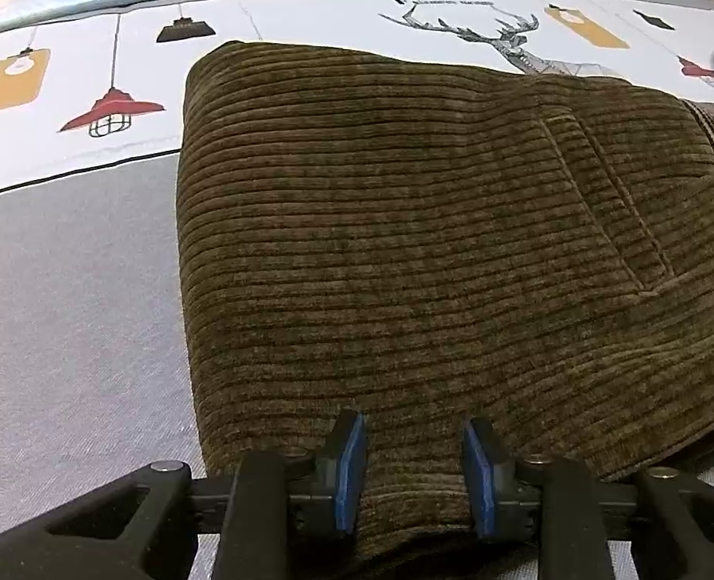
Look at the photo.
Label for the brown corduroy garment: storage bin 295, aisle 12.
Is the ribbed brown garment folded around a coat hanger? No, there is no coat hanger in view.
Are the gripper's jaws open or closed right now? They are open.
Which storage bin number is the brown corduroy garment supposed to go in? It should go in storage bin 295.
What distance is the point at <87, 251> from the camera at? 0.258 m
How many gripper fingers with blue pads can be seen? There are two gripper fingers with blue pads.
